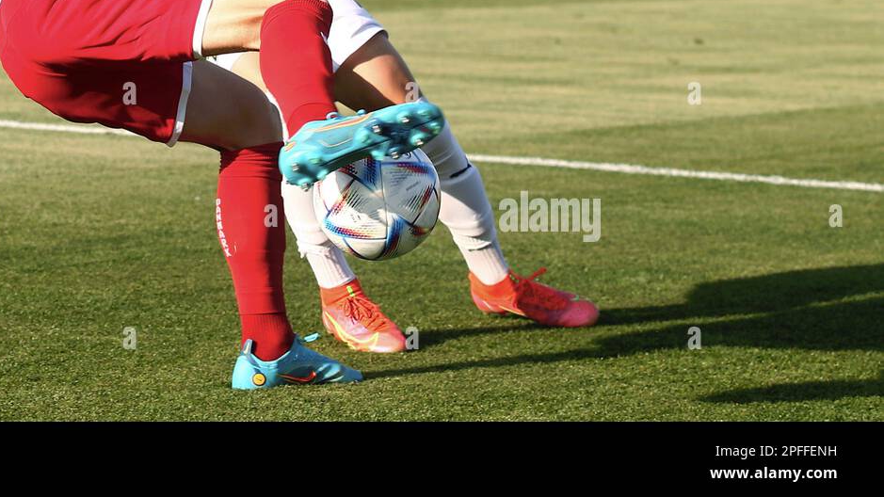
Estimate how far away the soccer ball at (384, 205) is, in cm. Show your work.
Edge pixels: (313, 205), (440, 205)
Real size ≈ 29.4 cm
Apparent size = 440 - 313 = 127 px
Focal length ≈ 2070 px
Distance = focal length × real size / apparent size = 2070 × 29.4 / 127 = 479.2 cm
